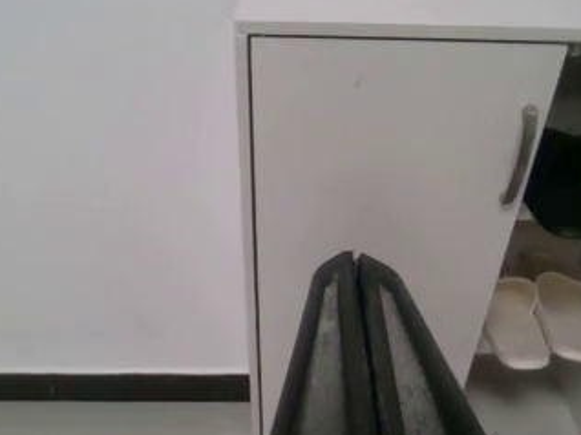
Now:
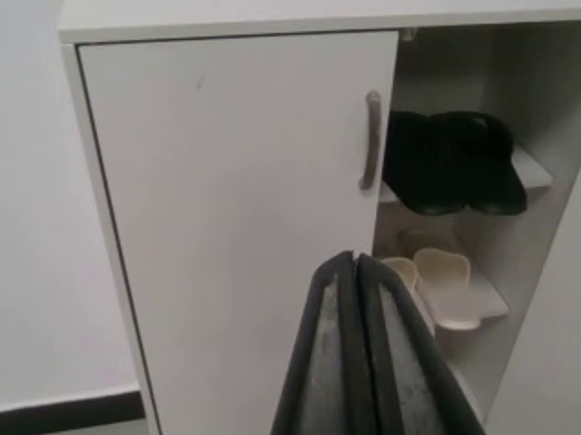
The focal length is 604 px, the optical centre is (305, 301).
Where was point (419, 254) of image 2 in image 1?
[541, 278]
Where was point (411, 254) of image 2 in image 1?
[534, 277]
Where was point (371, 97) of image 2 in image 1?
[528, 111]
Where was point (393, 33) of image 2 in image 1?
[563, 47]
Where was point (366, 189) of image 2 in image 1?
[506, 204]
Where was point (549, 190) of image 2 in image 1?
out of view
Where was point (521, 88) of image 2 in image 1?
out of view
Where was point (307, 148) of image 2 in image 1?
[454, 157]
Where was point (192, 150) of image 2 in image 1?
[340, 147]
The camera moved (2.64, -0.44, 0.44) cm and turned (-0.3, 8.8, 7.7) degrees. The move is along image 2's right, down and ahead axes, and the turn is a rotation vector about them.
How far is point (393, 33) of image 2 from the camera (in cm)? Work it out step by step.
In image 1: (563, 47)
Lens distortion: small
Corrected for the turn = (563, 47) rotated by (0.3, -8.8, -7.7) degrees = (426, 30)
Parallax in x = 426 − 393 = 33 px
Pixels from centre = 426 − 305 = 121 px
Depth = (focal length × move right − pixels from centre × move ahead) ÷ parallax = (604 × 2.64 − 121 × 0.44) ÷ 33 = (1594.56 − 53.24) ÷ 33 = 1541.32 ÷ 33 = 46.7 cm
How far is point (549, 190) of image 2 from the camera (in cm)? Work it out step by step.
In image 1: out of view, so can't triangulate
Estimated depth ≈ 70.4 cm
